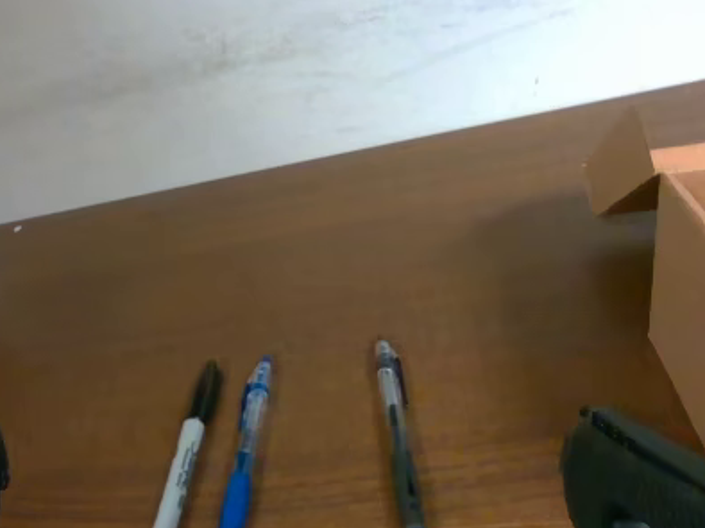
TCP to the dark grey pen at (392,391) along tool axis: 17 centimetres
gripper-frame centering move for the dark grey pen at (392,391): right: 5 centimetres; down: 14 centimetres
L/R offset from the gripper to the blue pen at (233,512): left: 3 centimetres
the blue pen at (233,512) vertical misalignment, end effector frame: down: 17 centimetres
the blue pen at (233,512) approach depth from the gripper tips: 12 centimetres
